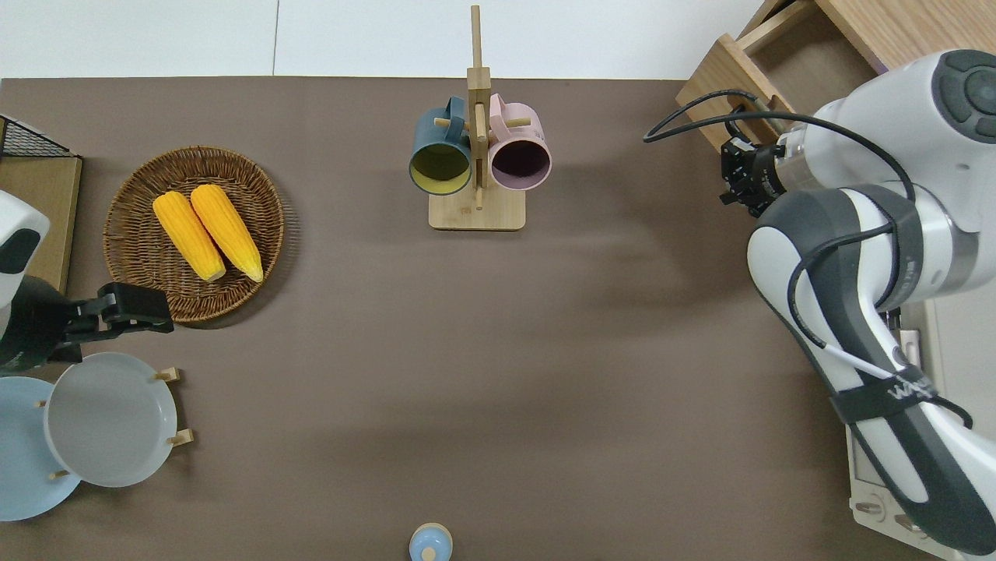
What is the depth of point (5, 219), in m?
0.341
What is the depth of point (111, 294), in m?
0.426
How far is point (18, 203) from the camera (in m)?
0.349
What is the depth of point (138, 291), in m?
0.449
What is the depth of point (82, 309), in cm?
42.7
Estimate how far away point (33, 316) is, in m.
0.378
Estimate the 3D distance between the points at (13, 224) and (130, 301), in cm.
10.9
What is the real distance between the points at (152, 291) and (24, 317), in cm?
10.1
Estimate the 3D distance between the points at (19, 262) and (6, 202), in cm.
3.8
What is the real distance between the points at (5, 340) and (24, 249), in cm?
6.6
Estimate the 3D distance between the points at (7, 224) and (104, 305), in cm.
10.1
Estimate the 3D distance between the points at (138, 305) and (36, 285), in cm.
6.8
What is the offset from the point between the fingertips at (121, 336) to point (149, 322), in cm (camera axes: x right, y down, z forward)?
5.5, -1.8, -4.3
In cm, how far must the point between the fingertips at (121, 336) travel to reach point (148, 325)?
7.2
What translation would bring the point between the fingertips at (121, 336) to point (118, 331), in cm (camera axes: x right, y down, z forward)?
4.2, -1.1, -6.4
